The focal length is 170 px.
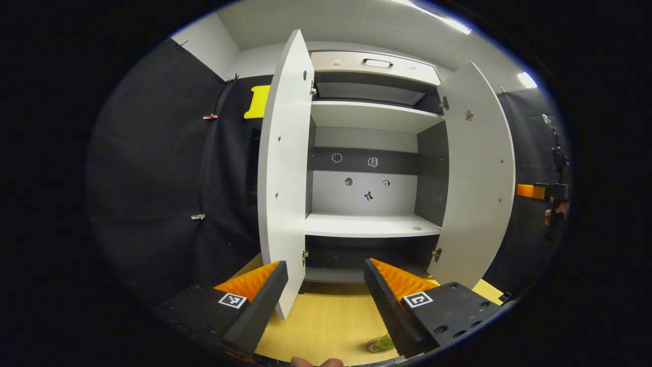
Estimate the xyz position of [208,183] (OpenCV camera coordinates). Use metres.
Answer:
(-0.735, -0.018, 0.830)

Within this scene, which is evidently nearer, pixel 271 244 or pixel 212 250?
pixel 271 244

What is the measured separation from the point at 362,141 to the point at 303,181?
426mm

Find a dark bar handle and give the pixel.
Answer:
(377, 62)

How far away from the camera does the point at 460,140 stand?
350 mm

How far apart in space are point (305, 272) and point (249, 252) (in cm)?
64.0

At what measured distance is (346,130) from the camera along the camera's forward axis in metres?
0.71

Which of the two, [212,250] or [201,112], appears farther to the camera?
[212,250]

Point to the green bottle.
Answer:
(381, 344)

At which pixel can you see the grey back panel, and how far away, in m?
(364, 191), 0.730 m

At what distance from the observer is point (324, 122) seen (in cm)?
65.5

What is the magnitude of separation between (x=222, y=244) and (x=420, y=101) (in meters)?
1.49

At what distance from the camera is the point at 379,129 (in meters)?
0.69

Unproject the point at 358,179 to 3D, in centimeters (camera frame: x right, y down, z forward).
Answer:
(15.2, -3.4, 72.7)

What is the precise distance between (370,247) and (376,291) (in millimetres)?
688

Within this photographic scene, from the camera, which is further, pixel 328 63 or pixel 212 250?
pixel 212 250

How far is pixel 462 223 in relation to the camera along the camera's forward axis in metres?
0.34

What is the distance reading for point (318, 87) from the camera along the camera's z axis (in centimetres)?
57.5

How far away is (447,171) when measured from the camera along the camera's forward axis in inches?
17.53

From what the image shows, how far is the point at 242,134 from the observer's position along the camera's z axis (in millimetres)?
890
